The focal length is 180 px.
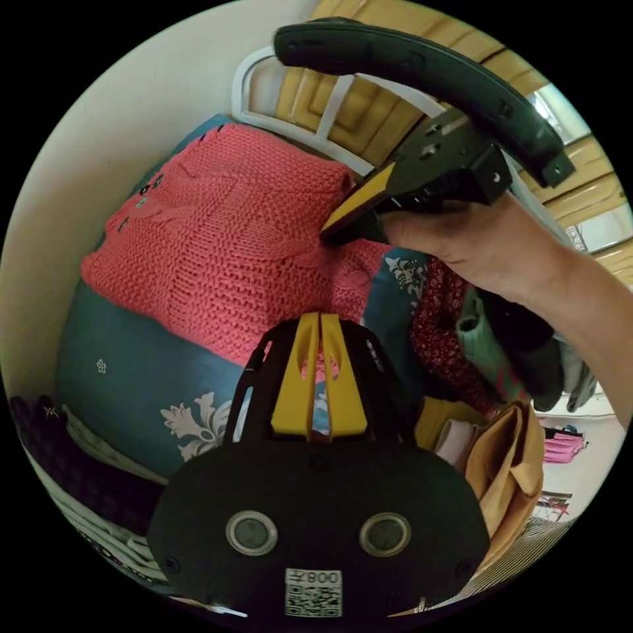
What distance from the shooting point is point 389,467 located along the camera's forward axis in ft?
0.145

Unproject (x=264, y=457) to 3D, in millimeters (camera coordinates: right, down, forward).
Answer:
(-17, 42, 47)

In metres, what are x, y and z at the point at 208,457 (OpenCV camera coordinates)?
(-0.037, 0.045, 0.045)

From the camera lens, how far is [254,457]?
47 mm

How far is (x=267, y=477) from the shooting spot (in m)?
0.042

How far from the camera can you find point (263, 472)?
0.142ft

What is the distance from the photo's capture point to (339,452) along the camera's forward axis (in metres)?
0.049

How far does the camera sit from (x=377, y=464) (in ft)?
0.149

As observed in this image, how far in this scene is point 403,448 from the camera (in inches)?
1.92

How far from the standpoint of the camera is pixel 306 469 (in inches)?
1.76

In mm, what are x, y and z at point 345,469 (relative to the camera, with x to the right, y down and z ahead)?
(8, 44, 45)

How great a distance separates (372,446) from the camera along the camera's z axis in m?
0.050
